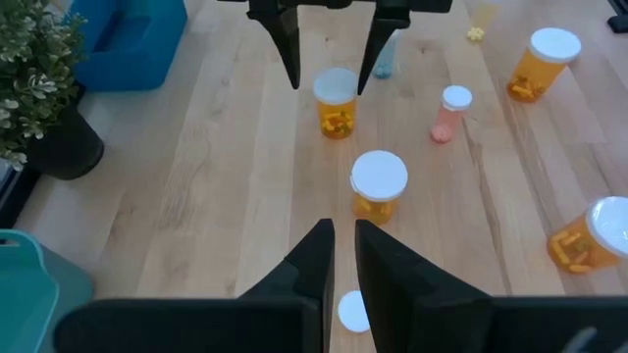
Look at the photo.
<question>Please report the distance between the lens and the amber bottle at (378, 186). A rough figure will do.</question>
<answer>250 millimetres</answer>
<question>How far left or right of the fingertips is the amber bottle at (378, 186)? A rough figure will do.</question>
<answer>right by 38 millimetres</answer>
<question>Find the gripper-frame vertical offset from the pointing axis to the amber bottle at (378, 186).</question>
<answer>down by 35 millimetres</answer>
